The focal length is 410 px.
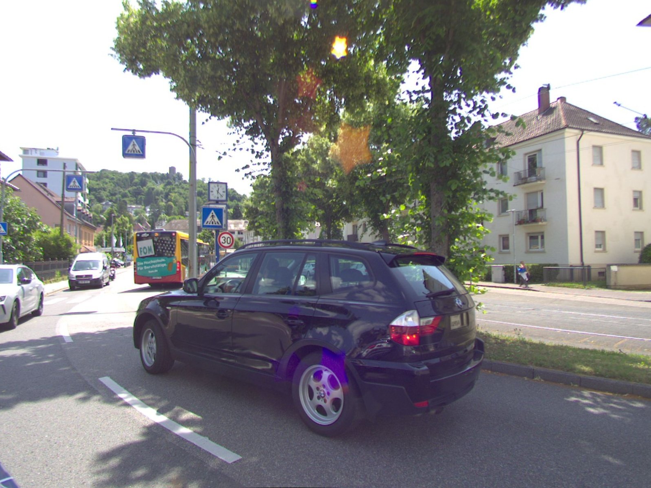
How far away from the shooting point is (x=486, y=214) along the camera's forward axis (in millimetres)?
8353

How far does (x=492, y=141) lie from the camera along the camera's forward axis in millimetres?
7640

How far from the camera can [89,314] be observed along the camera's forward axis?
11.5m

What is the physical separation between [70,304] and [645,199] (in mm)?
37307

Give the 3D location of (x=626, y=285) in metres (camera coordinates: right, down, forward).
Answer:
(16.58, 2.23, 23.87)

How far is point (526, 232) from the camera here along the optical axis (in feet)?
102

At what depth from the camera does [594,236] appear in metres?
29.2

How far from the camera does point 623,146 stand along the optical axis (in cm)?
3082

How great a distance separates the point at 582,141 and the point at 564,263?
8199mm

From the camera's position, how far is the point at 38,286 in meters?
10.8

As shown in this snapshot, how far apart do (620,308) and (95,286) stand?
83.5 ft

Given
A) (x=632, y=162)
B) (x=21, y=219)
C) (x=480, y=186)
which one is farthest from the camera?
(x=632, y=162)

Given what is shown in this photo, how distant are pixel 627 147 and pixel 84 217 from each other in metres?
69.9

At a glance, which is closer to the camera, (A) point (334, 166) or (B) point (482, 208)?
(B) point (482, 208)

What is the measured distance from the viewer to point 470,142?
7312 millimetres

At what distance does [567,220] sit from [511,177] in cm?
2334

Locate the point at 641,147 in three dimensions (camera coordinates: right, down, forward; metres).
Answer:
(22.89, -6.82, 31.51)

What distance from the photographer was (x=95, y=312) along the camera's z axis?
12.2m

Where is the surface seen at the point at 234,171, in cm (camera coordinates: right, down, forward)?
(-257, -199, 1125)

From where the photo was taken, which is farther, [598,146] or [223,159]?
[598,146]

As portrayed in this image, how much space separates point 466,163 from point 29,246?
970 inches

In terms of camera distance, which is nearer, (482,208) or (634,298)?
(482,208)

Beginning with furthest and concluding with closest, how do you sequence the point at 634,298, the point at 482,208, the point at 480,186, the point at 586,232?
the point at 586,232, the point at 634,298, the point at 482,208, the point at 480,186
